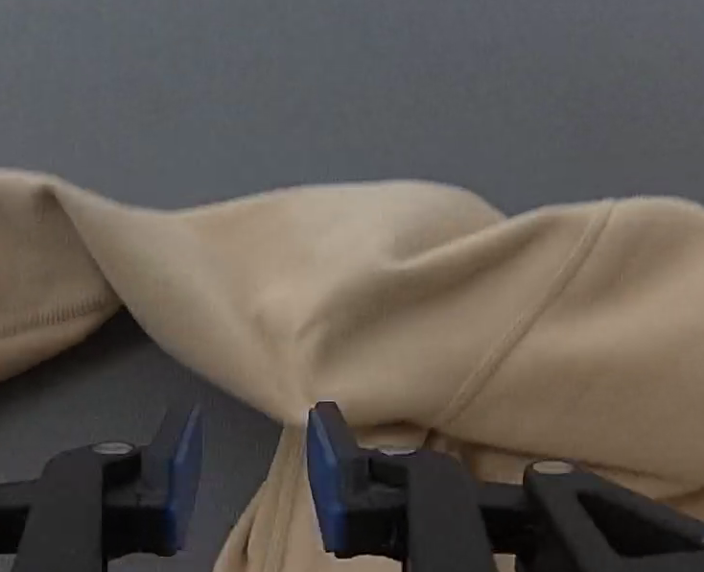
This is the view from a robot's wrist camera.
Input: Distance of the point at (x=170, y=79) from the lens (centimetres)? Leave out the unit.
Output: 32.2
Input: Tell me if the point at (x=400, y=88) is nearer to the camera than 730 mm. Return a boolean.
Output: True
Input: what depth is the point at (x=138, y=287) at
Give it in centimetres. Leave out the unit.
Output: 20.7
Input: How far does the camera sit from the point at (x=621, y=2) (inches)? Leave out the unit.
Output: 15.3
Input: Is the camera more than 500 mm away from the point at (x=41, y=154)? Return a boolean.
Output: False
